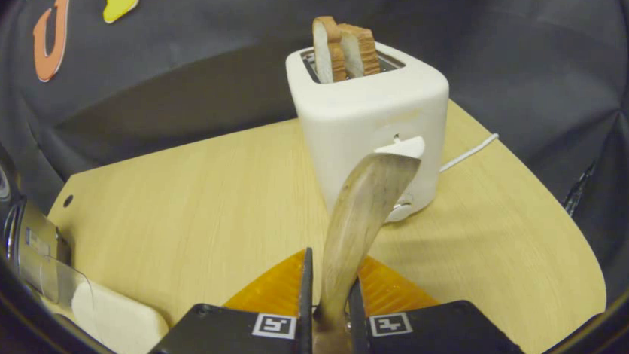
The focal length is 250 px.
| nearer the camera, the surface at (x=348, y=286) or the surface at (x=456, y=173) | the surface at (x=348, y=286) |
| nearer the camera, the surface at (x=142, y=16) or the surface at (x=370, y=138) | the surface at (x=370, y=138) |
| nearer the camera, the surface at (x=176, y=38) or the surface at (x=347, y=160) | the surface at (x=347, y=160) |
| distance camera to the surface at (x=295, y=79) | 0.206 m |
